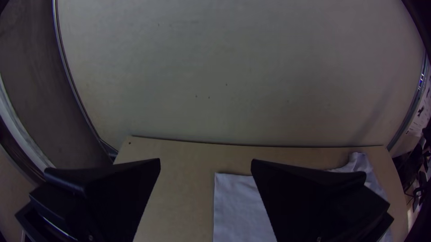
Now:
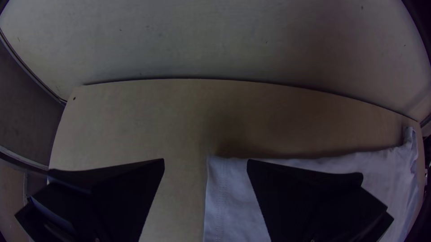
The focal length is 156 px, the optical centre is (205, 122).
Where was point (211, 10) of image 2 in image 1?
[217, 114]
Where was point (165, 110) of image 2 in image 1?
[194, 157]
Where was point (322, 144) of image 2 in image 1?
hidden
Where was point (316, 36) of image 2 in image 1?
[263, 121]
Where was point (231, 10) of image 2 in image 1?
[225, 115]
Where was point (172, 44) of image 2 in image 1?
[198, 126]
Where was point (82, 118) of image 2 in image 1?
[140, 156]
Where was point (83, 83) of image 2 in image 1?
[133, 135]
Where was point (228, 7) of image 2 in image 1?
[224, 113]
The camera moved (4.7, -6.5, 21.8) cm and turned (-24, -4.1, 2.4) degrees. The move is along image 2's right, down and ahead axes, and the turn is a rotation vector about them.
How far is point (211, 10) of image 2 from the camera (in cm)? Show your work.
In image 1: (217, 114)
Lens distortion: too large to triangulate
Depth by eye: about 12.6 cm
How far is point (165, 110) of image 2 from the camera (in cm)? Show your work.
In image 1: (194, 157)
Lens distortion: small
Corrected for the turn = (194, 157) rotated by (24, 4.1, -2.4) degrees = (205, 91)
Shift in x = 205 - 165 = 40 px
Pixels from centre = 205 - 205 = 0 px
Depth = (focal length * move right - pixels from centre * move ahead) / shift = (156 * 4.7 - 0 * 21.8) / 40 = (733.2 - 0) / 40 = 733.2 / 40 = 18.3 cm
